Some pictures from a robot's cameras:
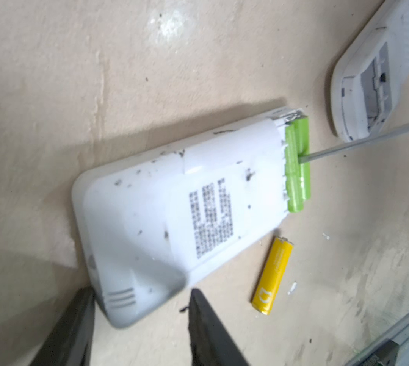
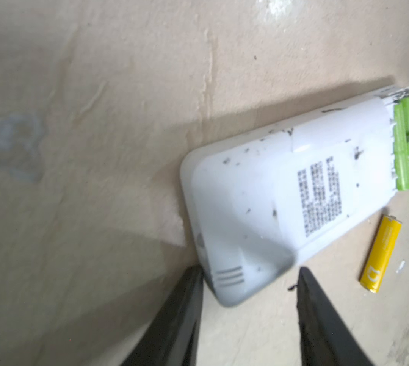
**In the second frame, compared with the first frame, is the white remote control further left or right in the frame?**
right

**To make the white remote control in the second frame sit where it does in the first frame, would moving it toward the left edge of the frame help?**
yes

